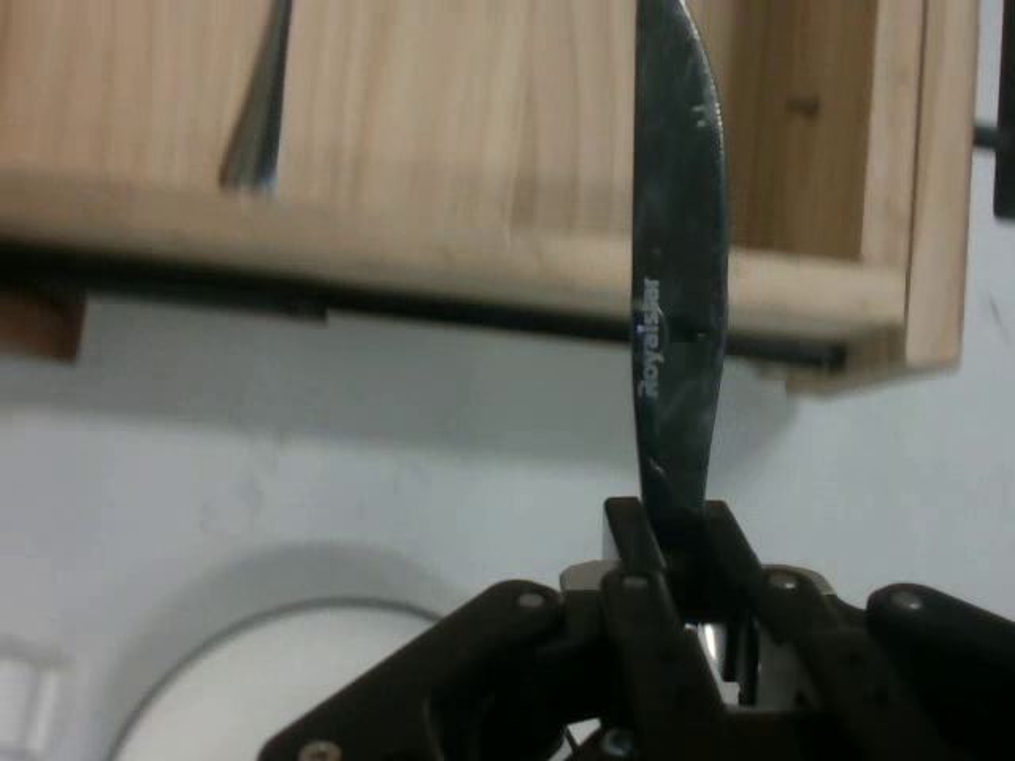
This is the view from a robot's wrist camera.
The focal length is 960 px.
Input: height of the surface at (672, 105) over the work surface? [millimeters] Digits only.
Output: 211
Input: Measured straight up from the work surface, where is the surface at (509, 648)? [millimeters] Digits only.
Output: 247
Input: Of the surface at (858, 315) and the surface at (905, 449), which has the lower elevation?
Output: surface at (905, 449)
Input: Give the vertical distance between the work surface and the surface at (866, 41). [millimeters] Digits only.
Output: 92
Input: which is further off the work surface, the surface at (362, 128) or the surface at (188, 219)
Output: surface at (188, 219)
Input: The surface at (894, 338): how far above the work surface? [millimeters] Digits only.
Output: 93
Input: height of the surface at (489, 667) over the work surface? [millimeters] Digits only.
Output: 250
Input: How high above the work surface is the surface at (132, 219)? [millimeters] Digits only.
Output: 95
